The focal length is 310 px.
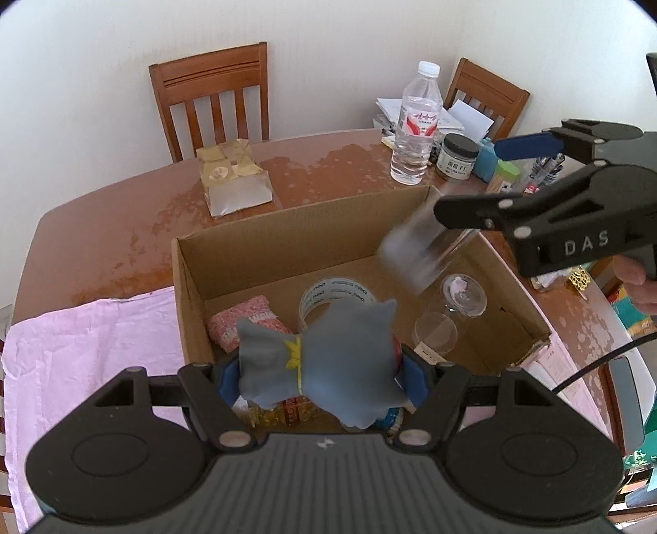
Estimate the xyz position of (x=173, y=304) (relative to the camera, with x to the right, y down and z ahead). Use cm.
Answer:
(-17.7, 3.4, 32.5)

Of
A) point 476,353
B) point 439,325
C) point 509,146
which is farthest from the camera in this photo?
point 476,353

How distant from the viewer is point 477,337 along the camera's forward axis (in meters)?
0.314

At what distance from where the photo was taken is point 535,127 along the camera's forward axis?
855 millimetres

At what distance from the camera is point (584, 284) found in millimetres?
390

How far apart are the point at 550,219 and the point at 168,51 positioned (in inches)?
41.12

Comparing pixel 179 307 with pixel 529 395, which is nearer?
pixel 529 395

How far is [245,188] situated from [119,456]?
40.4 cm

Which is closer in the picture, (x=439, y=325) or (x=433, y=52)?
(x=439, y=325)

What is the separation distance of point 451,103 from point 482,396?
1428 mm

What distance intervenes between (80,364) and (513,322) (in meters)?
0.474

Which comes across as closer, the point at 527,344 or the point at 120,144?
the point at 527,344

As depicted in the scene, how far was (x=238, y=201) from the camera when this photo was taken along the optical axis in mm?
419

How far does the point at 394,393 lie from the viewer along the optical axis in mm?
118

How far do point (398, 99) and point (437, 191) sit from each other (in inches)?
37.77

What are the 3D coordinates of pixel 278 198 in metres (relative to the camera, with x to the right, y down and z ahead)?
(-0.072, -0.119, 0.457)

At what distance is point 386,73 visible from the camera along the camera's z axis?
3.376ft

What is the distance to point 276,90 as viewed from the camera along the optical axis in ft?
3.061

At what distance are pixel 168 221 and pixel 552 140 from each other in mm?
470

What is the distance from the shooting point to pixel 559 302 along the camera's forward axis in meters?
0.373

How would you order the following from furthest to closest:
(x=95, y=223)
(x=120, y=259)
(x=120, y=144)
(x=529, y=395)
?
(x=120, y=144), (x=95, y=223), (x=120, y=259), (x=529, y=395)

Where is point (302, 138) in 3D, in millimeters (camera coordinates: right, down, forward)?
(-48, -281, 580)

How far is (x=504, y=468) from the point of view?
0.145ft
